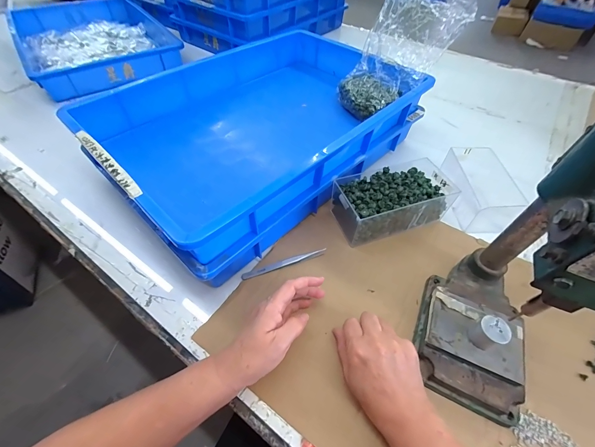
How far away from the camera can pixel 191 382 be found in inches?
11.05

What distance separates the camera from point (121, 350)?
3.566ft

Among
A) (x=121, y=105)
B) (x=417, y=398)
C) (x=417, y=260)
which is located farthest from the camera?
(x=121, y=105)

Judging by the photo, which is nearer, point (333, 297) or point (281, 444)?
point (281, 444)

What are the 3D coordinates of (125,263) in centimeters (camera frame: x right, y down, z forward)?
(-25.8, 6.0, 41.7)

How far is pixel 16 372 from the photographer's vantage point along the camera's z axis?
3.498 feet

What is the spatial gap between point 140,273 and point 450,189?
490mm

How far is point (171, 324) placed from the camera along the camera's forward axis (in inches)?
14.29

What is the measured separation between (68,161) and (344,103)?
77.6cm

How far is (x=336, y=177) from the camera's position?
0.437m

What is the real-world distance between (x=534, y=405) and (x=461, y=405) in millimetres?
85

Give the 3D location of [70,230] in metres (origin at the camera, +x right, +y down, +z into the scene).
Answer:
(-0.371, 0.012, 0.454)

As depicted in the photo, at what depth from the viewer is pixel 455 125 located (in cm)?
66.0

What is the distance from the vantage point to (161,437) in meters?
0.269

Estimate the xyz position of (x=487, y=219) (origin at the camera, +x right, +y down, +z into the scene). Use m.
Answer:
(0.313, -0.007, 0.458)

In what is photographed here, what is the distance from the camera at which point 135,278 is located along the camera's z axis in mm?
400

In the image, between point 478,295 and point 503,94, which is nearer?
point 478,295

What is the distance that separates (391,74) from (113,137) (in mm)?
519

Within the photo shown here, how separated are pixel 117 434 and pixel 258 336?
6.12 inches

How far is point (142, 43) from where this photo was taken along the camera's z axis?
88.5 cm

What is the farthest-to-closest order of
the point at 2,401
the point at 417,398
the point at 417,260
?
the point at 2,401 → the point at 417,260 → the point at 417,398

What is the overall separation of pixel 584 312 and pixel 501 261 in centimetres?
15.9

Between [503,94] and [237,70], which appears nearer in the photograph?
[237,70]
